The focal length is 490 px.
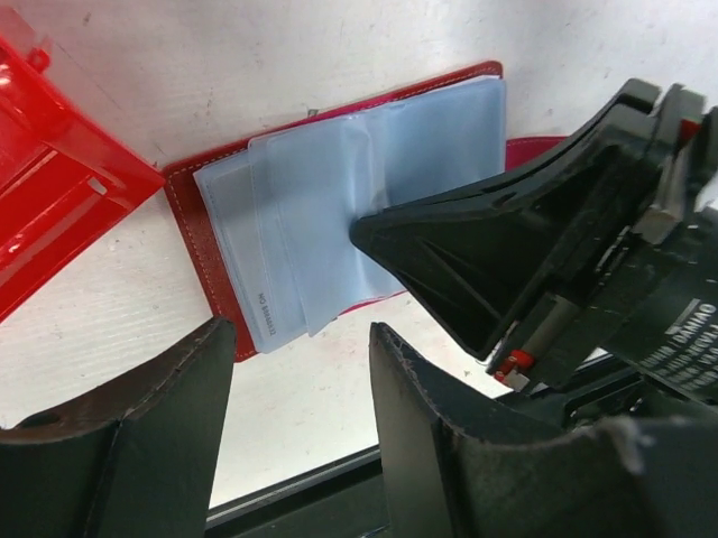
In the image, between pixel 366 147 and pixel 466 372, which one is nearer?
pixel 366 147

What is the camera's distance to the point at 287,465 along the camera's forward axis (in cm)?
29.6

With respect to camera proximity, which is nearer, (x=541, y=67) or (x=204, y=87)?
(x=204, y=87)

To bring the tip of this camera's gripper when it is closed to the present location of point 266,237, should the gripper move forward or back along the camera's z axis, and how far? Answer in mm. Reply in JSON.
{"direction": "forward", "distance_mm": 57}

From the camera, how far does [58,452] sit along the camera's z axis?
0.158ft

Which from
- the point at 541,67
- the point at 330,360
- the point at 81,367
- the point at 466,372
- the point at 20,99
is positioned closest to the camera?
the point at 20,99

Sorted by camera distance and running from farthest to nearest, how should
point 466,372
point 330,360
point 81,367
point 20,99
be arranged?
point 466,372 → point 330,360 → point 81,367 → point 20,99

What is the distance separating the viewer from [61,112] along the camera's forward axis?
92 millimetres

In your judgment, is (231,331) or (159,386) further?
(231,331)

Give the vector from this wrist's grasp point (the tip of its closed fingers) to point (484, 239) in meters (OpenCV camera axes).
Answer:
(0.064, -0.030, 0.035)

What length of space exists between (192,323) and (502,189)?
0.144 m

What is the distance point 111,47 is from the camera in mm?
154

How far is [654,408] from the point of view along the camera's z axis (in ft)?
1.445

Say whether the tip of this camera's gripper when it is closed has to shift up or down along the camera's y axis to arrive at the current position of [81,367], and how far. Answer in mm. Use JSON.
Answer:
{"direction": "down", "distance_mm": 24}

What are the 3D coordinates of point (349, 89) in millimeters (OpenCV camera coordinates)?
(-4, -74, 201)

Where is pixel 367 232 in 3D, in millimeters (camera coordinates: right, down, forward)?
(3, -16, 218)

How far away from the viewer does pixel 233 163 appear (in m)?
0.187

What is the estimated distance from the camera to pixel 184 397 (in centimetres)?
9.3

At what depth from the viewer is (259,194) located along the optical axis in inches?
7.73

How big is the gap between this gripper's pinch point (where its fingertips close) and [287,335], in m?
0.090

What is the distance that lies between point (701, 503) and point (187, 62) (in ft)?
0.594

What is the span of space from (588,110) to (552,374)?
0.544 ft

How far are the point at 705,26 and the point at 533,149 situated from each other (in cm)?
12.5

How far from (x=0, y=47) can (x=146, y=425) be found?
0.072 metres

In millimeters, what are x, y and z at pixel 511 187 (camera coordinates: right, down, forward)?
(53, -29, 177)

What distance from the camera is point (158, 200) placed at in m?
0.185

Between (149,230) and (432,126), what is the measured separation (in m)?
0.130
